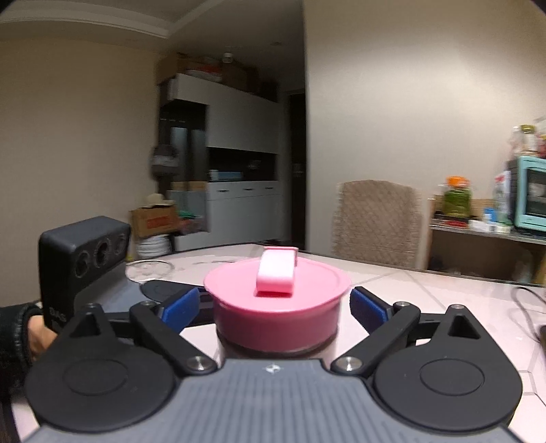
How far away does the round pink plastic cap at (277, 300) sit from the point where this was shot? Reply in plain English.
Along the camera's viewing axis, the round pink plastic cap at (277, 300) is 12.7 centimetres out.

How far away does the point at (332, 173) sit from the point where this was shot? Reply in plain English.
Along the camera's viewing axis, the point at (332, 173) is 142.6 centimetres out.

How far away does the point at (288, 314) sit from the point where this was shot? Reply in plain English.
Along the camera's viewing axis, the point at (288, 314) is 11.9 centimetres out.

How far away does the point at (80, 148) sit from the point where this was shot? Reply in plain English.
Along the camera's viewing axis, the point at (80, 148) is 161.6 centimetres out.

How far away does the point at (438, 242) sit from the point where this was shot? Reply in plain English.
Along the camera's viewing axis, the point at (438, 242) is 99.3 centimetres out.

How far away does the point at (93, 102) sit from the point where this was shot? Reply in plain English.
Along the camera's viewing axis, the point at (93, 102) is 160.4 centimetres out.

